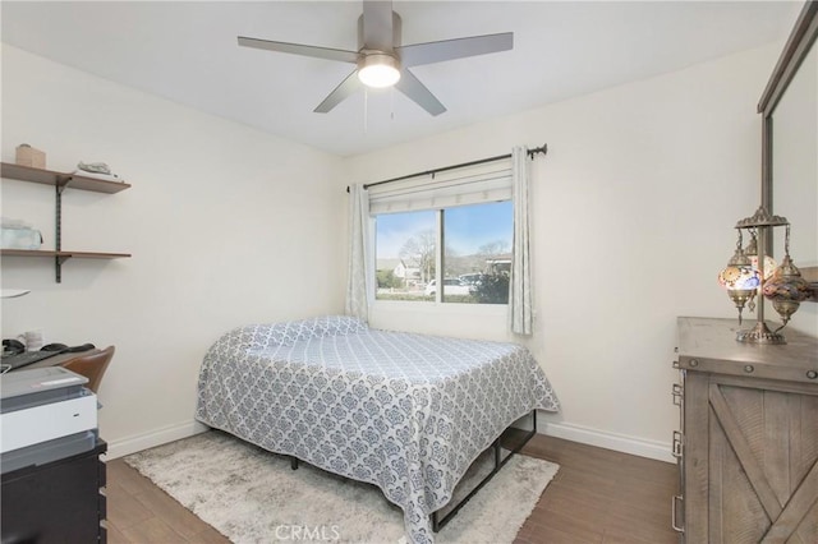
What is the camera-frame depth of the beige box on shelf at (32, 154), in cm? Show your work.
Edges: (15, 156), (46, 156)
Real size parallel to the image plane ≈ 18.0 cm
Apparent size = 46 − 15 = 31 px
Focal length ≈ 380 px
Distance from the camera = focal length × real size ÷ apparent size = 380 × 18.0 ÷ 31 = 220.6 cm
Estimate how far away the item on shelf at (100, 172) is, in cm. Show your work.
Edges: (76, 169), (123, 179)
Real size parallel to the image plane ≈ 29.5 cm
Apparent size = √((123 − 76)² + (179 − 169)²) = 48 px
Distance from the camera = focal length × real size ÷ apparent size = 380 × 29.5 ÷ 48 = 233.5 cm
